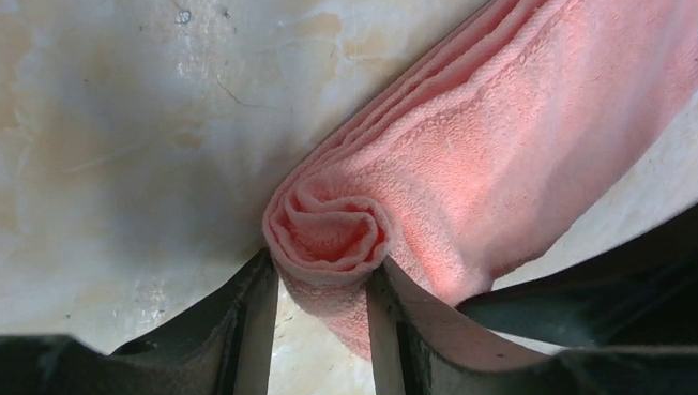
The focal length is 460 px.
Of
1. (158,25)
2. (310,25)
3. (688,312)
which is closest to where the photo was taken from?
(158,25)

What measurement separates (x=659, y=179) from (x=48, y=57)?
16.75 inches

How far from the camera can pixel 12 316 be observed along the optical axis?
4.15 inches

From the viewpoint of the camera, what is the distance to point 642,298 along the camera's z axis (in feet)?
0.662

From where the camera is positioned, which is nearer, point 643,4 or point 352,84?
point 352,84

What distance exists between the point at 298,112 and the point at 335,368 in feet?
0.435

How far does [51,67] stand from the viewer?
8.7 centimetres

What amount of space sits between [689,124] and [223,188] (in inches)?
14.66

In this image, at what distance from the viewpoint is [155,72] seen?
0.100m

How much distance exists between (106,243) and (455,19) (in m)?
0.124

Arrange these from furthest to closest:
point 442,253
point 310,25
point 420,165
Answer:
point 442,253
point 420,165
point 310,25

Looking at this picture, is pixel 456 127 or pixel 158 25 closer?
pixel 158 25

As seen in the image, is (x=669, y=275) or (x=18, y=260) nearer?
(x=18, y=260)

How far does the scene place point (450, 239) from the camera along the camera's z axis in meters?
0.177

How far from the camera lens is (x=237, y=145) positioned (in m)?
0.122

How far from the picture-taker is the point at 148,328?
0.437ft

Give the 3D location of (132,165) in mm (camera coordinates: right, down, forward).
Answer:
(-52, -8, 107)

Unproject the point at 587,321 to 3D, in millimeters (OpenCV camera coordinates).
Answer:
(107, 56, 214)

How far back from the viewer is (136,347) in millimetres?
71

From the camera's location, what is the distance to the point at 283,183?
5.44 inches

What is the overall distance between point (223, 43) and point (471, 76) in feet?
0.256

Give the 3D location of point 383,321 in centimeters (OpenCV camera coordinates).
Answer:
(0.8, 2.8, 10.5)
